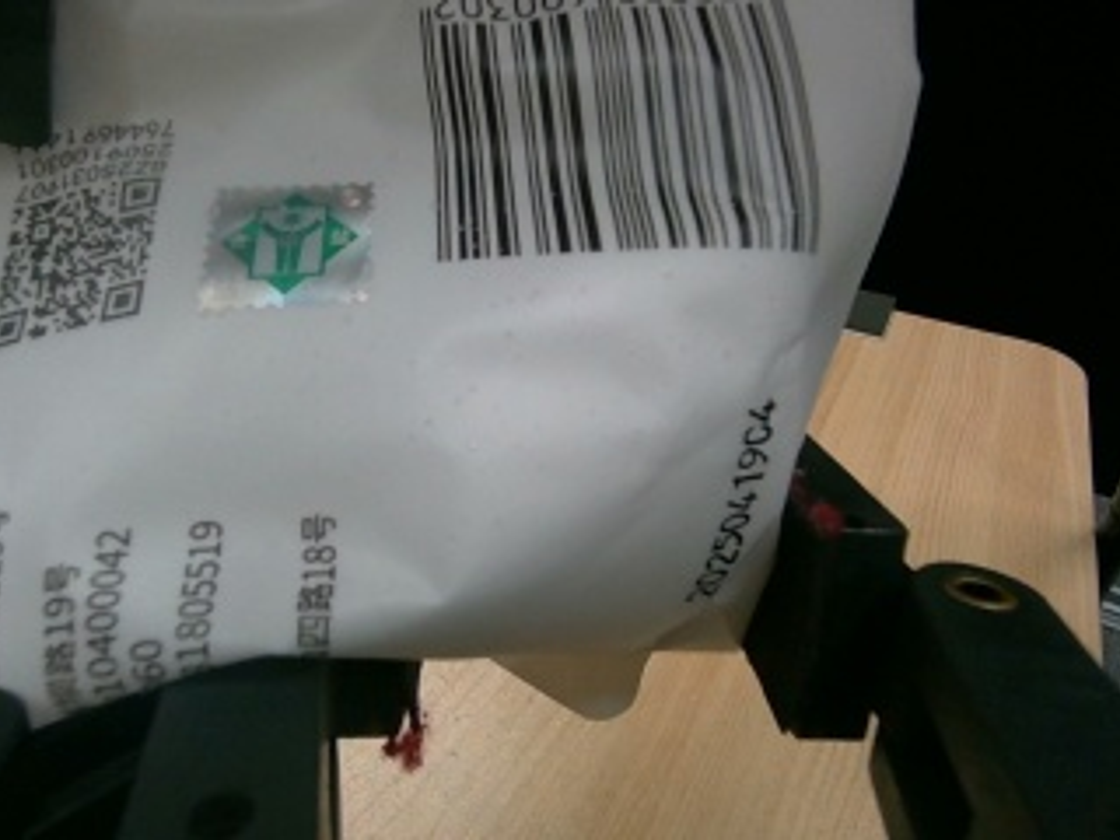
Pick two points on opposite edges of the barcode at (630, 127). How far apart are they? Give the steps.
Real size ~ 2.9 cm
Edge pixels: (435, 133), (806, 123)
Size in pixels = sqrt((806 - 435)**2 + (133 - 123)**2) = 371 px
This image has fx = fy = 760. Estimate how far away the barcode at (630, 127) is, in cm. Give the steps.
Depth = focal length * real size / size in pixels = 760 * 2.9 / 371 = 5.9 cm
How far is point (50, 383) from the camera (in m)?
0.056
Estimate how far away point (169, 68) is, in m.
0.061
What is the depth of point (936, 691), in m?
0.063
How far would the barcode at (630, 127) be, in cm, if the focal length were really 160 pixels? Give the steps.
Depth = focal length * real size / size in pixels = 160 * 2.9 / 371 = 1.3 cm
